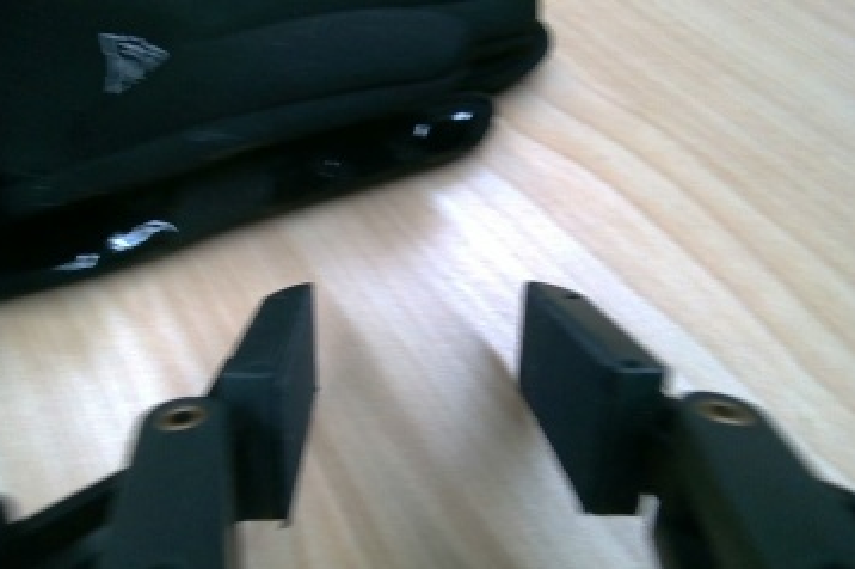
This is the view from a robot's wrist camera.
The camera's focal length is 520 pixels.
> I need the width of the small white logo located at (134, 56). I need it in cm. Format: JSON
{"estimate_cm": 1.2}
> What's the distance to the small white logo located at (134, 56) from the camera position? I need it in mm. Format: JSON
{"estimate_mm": 115}
